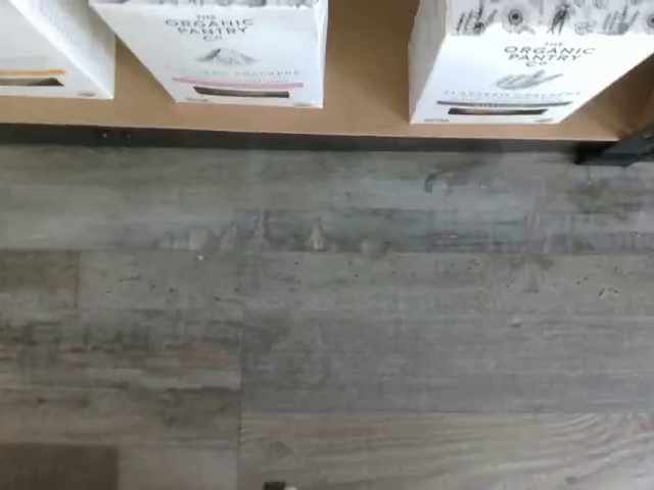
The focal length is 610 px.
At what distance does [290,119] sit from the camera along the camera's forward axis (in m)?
0.504

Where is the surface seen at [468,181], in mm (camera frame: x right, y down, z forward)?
(123, -70, 572)

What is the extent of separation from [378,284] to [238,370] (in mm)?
149

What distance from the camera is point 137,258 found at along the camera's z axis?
56.4cm

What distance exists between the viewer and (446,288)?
564 mm

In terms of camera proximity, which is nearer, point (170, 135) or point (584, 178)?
point (170, 135)

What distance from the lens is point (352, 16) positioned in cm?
50.5

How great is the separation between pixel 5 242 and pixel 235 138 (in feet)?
0.753

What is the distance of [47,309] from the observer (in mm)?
560

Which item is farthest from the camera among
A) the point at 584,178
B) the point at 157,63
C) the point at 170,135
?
the point at 584,178

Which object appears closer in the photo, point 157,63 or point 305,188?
point 157,63

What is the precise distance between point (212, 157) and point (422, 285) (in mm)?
227

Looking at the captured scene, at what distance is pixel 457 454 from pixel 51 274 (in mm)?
400

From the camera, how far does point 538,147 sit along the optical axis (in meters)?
0.559

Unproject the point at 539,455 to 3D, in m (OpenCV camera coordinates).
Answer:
(0.182, 0.179, 0.556)

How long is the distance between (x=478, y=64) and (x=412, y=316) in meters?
0.260

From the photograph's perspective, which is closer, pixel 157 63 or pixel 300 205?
pixel 157 63

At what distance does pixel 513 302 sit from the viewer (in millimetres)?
564

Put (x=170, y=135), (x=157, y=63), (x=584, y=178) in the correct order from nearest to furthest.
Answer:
(x=157, y=63) → (x=170, y=135) → (x=584, y=178)

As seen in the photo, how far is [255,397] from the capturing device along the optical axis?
555 mm

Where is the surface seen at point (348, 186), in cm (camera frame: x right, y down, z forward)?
(1.2, -6.5, 57.1)

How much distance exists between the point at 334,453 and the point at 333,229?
202 millimetres

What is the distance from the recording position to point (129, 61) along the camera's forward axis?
0.503 m
